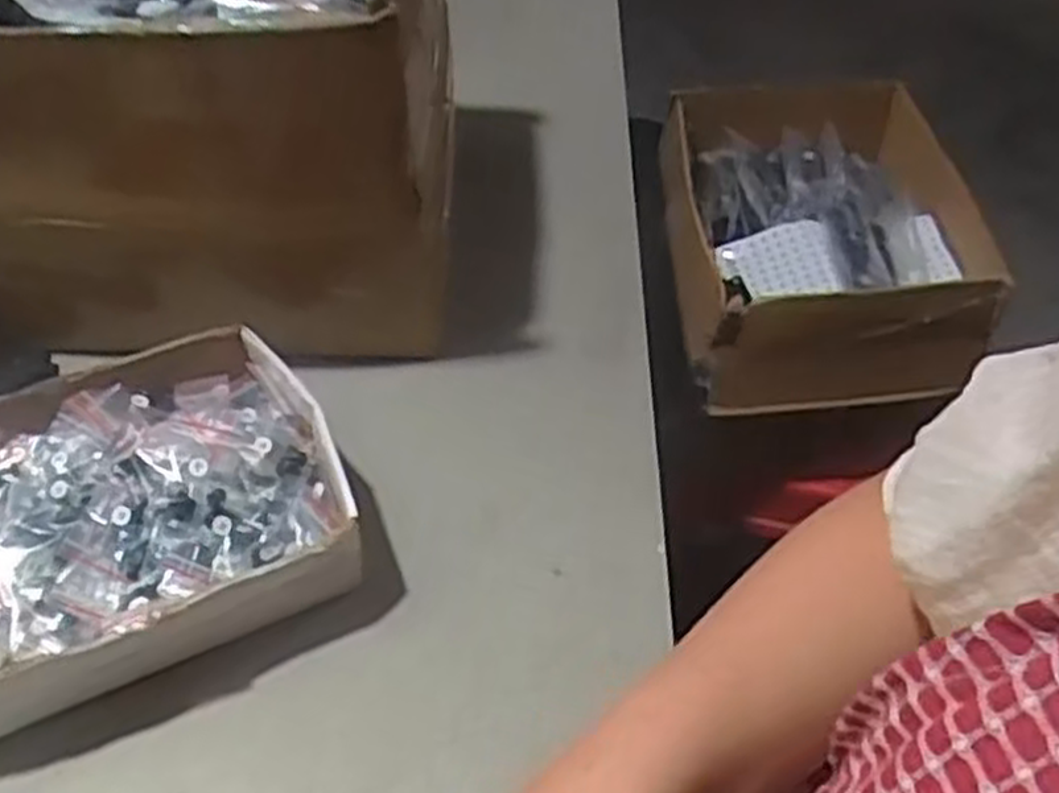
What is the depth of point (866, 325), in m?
0.93
